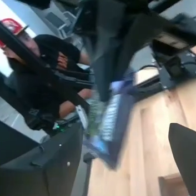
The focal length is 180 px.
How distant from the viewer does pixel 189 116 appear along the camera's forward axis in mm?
479

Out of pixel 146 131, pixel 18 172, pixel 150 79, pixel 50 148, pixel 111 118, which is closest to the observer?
pixel 18 172

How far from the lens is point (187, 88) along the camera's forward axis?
54.4cm

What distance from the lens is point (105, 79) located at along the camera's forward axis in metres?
0.148

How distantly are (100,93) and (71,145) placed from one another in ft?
0.253

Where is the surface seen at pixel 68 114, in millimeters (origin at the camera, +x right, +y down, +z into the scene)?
(-133, 74, 841)

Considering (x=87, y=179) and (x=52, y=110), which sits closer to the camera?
(x=87, y=179)

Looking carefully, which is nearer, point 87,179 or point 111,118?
point 111,118

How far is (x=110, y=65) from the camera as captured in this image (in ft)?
0.486

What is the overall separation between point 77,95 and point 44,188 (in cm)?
62.4

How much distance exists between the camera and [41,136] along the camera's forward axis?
286.7cm

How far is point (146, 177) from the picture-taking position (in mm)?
450

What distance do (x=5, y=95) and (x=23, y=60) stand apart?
27.9 centimetres

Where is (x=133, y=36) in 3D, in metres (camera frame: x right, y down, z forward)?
(0.031, -0.052, 0.152)

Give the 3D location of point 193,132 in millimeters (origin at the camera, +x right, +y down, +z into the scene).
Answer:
(48, 17, 86)

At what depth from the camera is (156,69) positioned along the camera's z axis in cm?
70.1

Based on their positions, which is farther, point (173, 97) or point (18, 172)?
point (173, 97)

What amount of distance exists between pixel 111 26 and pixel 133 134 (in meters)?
0.473

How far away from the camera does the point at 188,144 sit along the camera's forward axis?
81 mm

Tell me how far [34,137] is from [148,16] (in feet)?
10.161

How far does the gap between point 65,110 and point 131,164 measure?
428 mm

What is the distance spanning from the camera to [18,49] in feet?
1.848

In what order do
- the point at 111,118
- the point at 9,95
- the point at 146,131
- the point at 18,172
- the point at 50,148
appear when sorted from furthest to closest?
the point at 9,95 → the point at 146,131 → the point at 111,118 → the point at 50,148 → the point at 18,172
